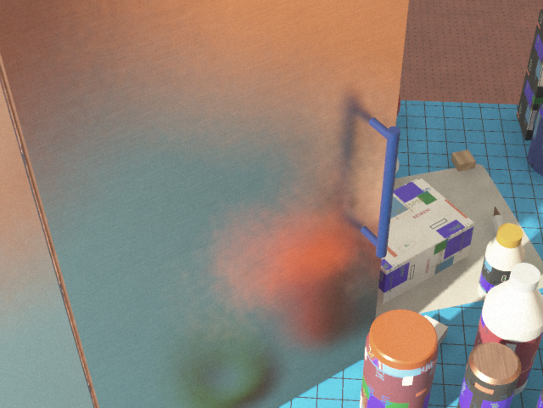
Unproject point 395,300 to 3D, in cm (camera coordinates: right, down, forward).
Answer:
(16.0, 12.4, 112.5)

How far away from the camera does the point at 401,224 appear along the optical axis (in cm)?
113.2

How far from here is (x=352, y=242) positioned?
892 millimetres

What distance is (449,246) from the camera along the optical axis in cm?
113.0

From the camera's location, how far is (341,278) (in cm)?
92.1

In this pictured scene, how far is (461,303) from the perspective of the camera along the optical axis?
1.120 meters

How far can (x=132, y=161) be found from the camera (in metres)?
0.656

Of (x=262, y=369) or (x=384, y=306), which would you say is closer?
(x=262, y=369)

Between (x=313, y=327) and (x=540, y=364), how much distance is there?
0.992ft

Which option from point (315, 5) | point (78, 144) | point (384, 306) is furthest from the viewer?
point (384, 306)

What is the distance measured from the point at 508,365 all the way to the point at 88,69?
540 mm

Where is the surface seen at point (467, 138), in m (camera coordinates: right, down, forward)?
(0.304, -0.101, 1.352)

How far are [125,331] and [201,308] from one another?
3.07 inches

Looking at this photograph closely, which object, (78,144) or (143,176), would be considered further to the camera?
(143,176)

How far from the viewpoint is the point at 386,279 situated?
108.7 cm

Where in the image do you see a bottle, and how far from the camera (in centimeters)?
(515, 317), 92.8 centimeters

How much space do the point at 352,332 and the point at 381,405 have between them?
9.6 centimetres

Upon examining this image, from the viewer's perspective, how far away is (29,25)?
540 millimetres
